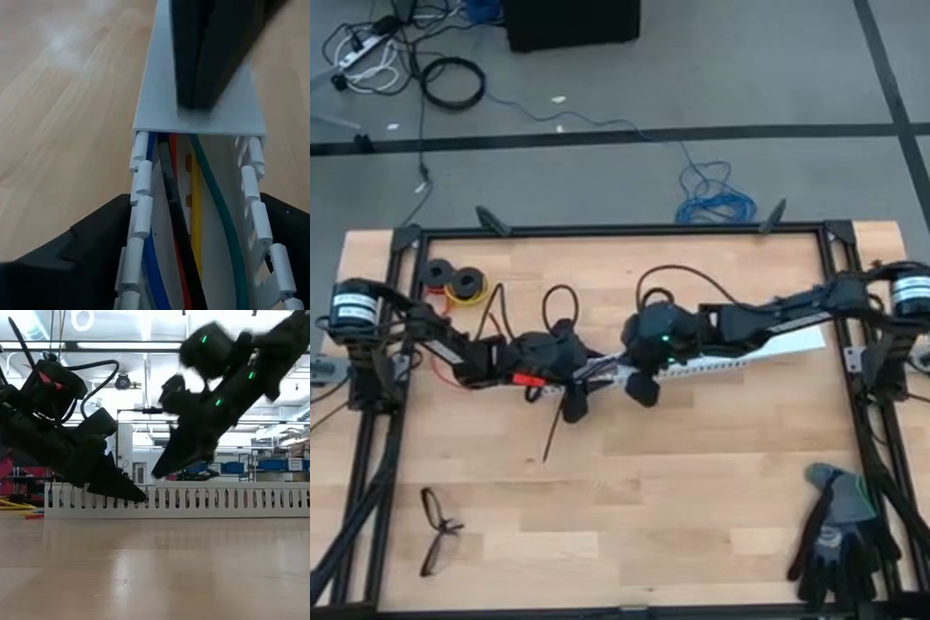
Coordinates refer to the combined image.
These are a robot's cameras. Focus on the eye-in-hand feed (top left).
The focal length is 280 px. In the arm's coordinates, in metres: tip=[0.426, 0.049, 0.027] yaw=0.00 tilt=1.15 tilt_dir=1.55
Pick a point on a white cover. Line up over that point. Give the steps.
White cover: at (200, 120)
Spot straight below the gripper: (192, 231)
Error right in the picture ≈ -0.001 m
Error up in the picture ≈ 0.014 m
Picture right, in the arm's axes = (cos(yaw), sin(yaw)) = (cos(0.00), sin(0.00)) = (1.000, 0.000)
Picture up, in the arm's axes = (-sin(yaw), cos(yaw)) = (0.000, 1.000)
Move = error right × picture right + error up × picture up = -0.001 × (1.000, 0.000) + 0.014 × (0.000, 1.000) = (-0.001, 0.014) m
Target = tip + move = (0.426, 0.049) + (-0.001, 0.014) = (0.425, 0.063) m
Length of the move = √((-0.001)² + 0.014²) = 0.014 m
Already lined up (within 0.02 m)? 0.014 < 0.02, so yes
